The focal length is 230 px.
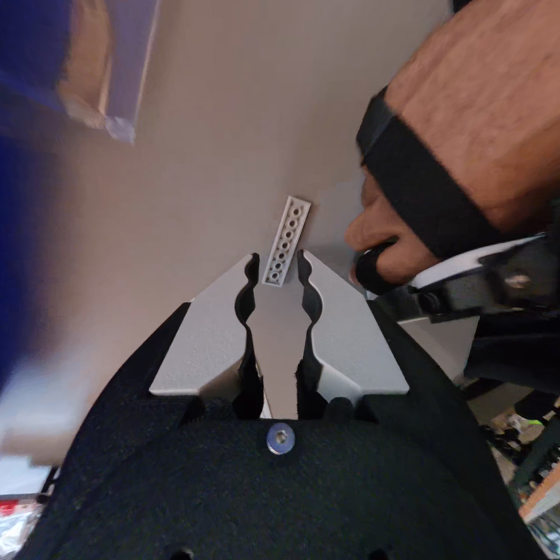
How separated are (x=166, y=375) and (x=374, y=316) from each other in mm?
72

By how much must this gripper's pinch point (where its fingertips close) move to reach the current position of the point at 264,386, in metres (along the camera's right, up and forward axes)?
(-0.015, -0.121, 0.079)

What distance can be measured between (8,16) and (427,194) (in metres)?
0.18

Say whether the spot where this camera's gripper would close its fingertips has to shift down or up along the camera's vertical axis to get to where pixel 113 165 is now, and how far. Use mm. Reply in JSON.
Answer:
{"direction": "up", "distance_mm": 44}

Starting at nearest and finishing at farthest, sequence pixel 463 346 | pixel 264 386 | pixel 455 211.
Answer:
pixel 455 211, pixel 264 386, pixel 463 346

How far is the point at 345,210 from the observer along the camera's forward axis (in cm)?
17.5

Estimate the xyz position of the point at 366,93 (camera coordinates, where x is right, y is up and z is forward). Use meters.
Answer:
(0.053, 0.115, 0.144)

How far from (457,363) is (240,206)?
1.195 ft

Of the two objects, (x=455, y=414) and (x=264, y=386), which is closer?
(x=455, y=414)

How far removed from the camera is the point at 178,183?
0.445 ft

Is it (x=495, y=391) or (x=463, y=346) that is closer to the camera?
(x=463, y=346)

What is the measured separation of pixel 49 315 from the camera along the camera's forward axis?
5.72 inches

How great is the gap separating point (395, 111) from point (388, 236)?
56 mm

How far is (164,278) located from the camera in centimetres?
15.7

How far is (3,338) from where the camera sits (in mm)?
143

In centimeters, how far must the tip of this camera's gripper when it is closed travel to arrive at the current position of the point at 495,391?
40.3

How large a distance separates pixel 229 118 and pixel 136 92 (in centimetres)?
4.4

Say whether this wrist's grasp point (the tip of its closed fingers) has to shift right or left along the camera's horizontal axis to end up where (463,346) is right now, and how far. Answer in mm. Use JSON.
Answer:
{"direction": "right", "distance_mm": 245}

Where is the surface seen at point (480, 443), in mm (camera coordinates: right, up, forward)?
(45, -37, 53)

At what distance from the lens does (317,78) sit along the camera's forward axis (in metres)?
0.13

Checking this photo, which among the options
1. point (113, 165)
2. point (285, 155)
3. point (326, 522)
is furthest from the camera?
point (285, 155)

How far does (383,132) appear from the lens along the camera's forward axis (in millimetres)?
105

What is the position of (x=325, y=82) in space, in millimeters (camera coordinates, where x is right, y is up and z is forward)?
(26, 113, 135)

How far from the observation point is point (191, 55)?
0.373 ft

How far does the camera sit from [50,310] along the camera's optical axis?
0.14m
